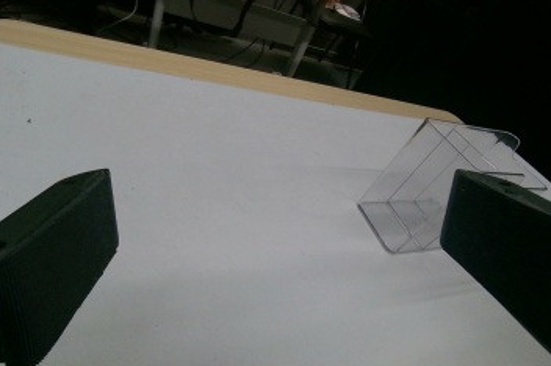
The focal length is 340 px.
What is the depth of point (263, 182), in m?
0.301
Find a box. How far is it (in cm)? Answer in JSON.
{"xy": [428, 185], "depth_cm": 25.8}
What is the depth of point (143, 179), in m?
0.254
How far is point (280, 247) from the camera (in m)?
0.254
